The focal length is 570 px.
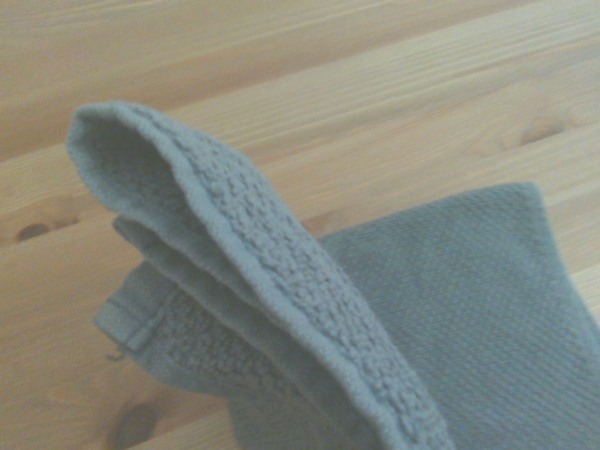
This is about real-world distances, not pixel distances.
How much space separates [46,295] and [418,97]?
0.901 feet

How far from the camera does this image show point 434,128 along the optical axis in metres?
0.392

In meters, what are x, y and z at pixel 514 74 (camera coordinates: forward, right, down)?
(0.413, 0.156, -0.114)

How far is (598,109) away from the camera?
0.407m

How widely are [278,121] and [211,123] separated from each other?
1.79 inches

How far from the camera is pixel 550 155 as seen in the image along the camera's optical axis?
391 mm

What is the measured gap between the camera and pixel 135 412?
31.5 cm

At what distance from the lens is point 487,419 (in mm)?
297

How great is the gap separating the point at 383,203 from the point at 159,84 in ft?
0.567

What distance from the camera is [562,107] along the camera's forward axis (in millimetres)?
405

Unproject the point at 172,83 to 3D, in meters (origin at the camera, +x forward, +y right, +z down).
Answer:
(0.391, -0.085, -0.102)

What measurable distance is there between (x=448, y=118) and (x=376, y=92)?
53mm

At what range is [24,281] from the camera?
33.7 centimetres

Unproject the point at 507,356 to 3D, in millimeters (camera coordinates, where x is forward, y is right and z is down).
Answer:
(308, 113, 67)

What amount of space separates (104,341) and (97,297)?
27 millimetres

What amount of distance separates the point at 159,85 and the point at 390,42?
16.8 cm

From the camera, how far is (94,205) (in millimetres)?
357

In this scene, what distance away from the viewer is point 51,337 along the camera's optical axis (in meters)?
0.327
